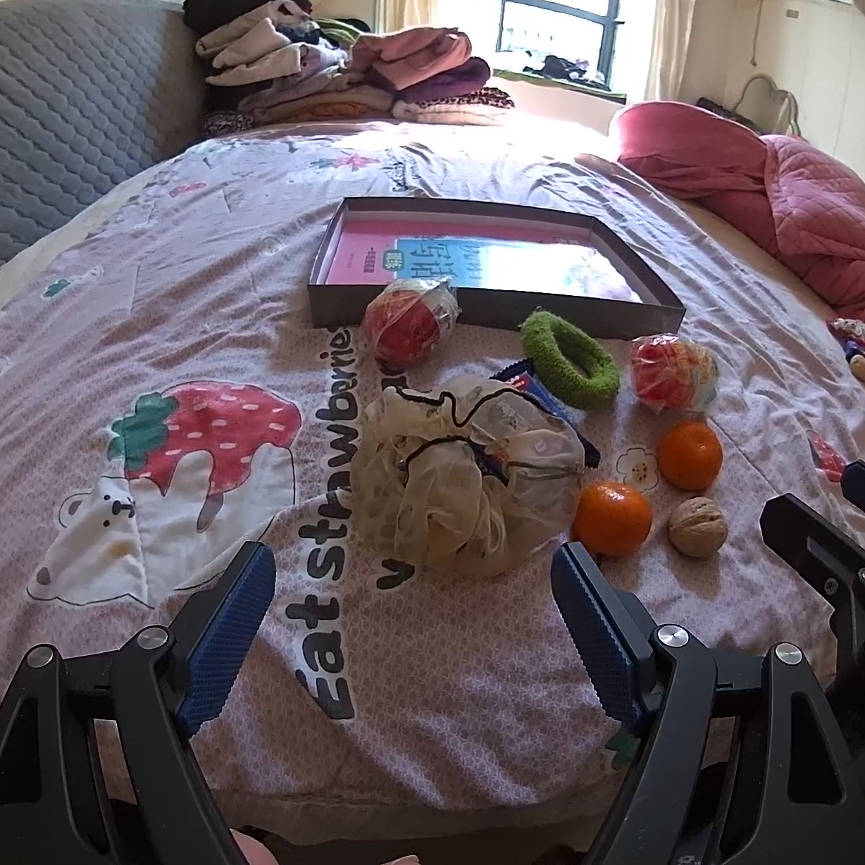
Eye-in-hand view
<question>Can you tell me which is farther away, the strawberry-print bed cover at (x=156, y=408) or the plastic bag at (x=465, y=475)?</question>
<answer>The strawberry-print bed cover.</answer>
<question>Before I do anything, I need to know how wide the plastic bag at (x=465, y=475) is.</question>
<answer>Approx. 102 millimeters.</answer>
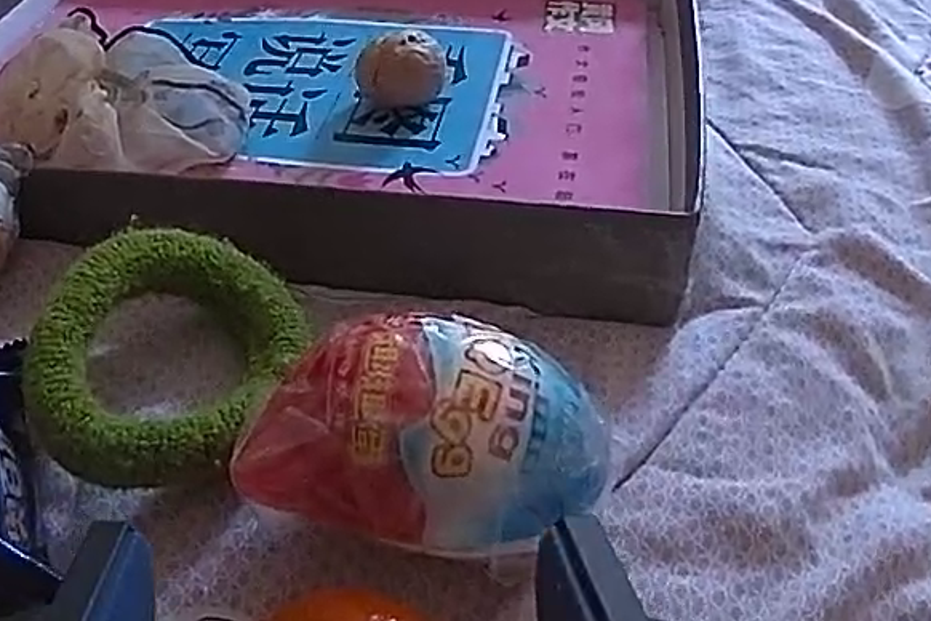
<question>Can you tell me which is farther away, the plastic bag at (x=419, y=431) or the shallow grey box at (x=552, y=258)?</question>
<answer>The shallow grey box.</answer>
